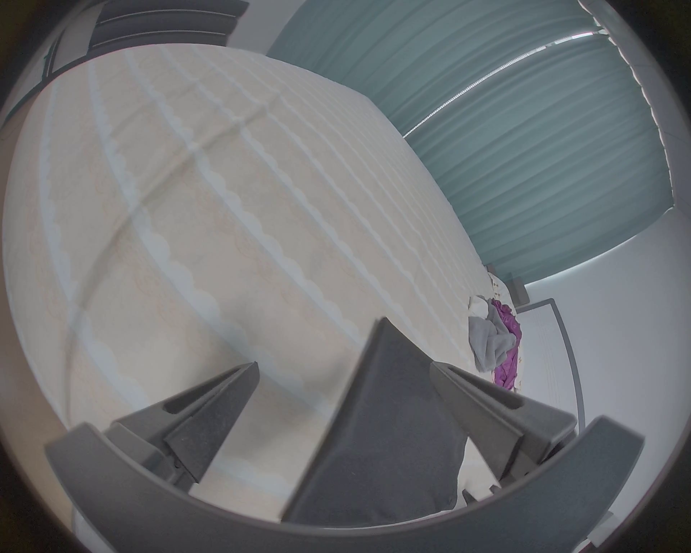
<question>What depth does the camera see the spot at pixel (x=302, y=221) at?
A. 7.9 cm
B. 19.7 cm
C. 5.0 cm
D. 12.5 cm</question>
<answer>B. 19.7 cm</answer>
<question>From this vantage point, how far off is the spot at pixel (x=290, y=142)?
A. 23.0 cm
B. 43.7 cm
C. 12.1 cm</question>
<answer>A. 23.0 cm</answer>
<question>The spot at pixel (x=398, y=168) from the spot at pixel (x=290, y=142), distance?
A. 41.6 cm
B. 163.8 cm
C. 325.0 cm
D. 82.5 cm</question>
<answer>A. 41.6 cm</answer>
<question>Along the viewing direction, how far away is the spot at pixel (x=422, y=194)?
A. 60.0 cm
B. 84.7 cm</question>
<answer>A. 60.0 cm</answer>
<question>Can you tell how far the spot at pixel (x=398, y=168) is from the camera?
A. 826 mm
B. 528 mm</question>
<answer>B. 528 mm</answer>
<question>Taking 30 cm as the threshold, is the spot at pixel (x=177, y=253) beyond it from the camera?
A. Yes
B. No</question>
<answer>B. No</answer>
